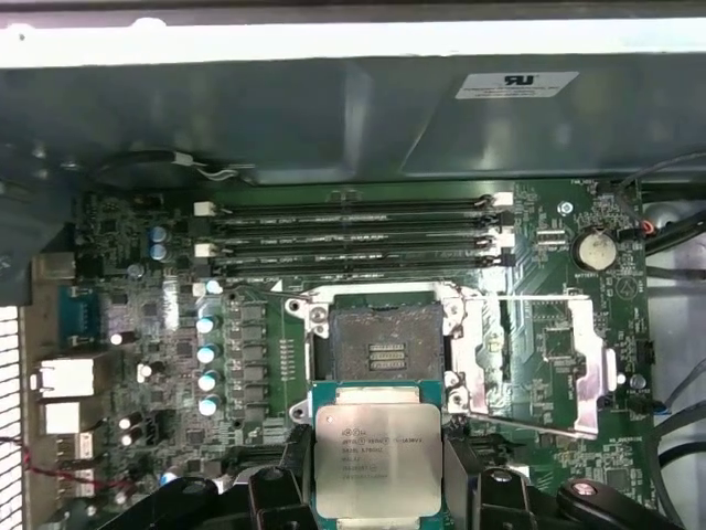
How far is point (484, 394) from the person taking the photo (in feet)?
0.74

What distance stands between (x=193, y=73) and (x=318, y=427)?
11.5 cm

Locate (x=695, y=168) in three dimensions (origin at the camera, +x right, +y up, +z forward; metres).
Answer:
(0.183, 0.055, 0.230)

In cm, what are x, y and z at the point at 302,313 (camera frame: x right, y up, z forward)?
(-2.5, -2.2, 22.8)

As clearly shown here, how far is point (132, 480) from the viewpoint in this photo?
219mm

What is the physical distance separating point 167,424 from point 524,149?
22.0 cm

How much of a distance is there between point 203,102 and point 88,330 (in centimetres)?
15.2

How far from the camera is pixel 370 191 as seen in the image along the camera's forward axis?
23.0 centimetres

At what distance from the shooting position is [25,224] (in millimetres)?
160

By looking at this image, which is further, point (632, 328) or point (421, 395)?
point (632, 328)

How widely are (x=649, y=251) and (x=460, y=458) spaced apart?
0.643 ft

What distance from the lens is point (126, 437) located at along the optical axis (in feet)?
0.70

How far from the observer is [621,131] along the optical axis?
0.553ft

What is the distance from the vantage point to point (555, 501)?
4.30 inches

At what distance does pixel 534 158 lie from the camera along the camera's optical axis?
0.20m

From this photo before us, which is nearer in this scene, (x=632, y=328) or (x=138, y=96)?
(x=138, y=96)

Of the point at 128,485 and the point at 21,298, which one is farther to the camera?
the point at 128,485
